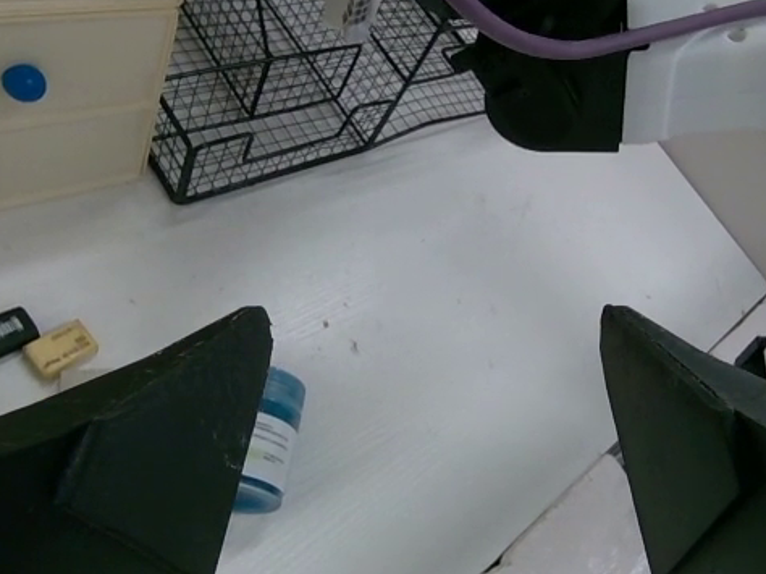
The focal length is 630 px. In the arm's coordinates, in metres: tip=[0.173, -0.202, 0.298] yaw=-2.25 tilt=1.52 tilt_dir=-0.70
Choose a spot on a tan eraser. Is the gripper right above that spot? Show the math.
Tan eraser: at (65, 346)
Going straight down, the gripper lands at: (205, 546)
Offset right in the picture ≈ -0.104 m
Offset up in the picture ≈ 0.096 m
Picture right, in the arm's axes = (cos(yaw), sin(yaw)) = (cos(-2.25), sin(-2.25)) = (-0.628, -0.778)
Picture up, in the arm's axes = (-sin(yaw), cos(yaw)) = (0.778, -0.628)
Move = offset right × picture right + offset up × picture up = -0.104 × (-0.628, -0.778) + 0.096 × (0.778, -0.628) = (0.140, 0.021) m
New position = tip + move = (0.173, -0.202) + (0.140, 0.021) = (0.313, -0.181) m
Distance to move = √(0.140² + 0.021²) = 0.142 m
Lined up (within 0.02 m)? 0.142 ≥ 0.02, so no
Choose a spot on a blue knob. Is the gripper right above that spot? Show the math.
Blue knob: at (25, 83)
Going straight down, the gripper lands at: (205, 546)
Offset right in the picture ≈ -0.152 m
Offset up in the picture ≈ 0.180 m
Picture right, in the arm's axes = (cos(yaw), sin(yaw)) = (cos(-2.25), sin(-2.25)) = (-0.628, -0.778)
Picture up, in the arm's axes = (-sin(yaw), cos(yaw)) = (0.778, -0.628)
Move = offset right × picture right + offset up × picture up = -0.152 × (-0.628, -0.778) + 0.180 × (0.778, -0.628) = (0.235, 0.005) m
New position = tip + move = (0.173, -0.202) + (0.235, 0.005) = (0.408, -0.197) m
Distance to move = √(0.235² + 0.005²) = 0.235 m
Lined up (within 0.02 m)? 0.235 ≥ 0.02, so no
